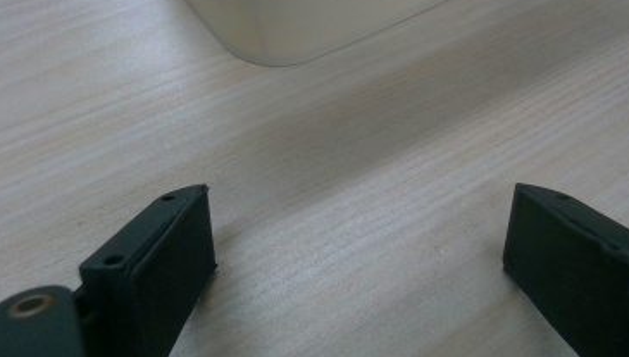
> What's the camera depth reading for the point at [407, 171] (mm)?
117
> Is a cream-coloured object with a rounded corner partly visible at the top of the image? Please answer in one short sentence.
Yes, a cream-coloured object with a rounded corner is partly visible at the top.
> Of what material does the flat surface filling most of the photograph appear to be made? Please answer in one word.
Wood
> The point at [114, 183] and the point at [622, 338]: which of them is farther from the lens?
point at [114, 183]
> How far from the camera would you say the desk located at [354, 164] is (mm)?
119
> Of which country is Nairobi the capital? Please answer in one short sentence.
Nairobi is the capital of Kenya.
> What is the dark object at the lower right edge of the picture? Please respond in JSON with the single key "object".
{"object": "gripper jaw"}
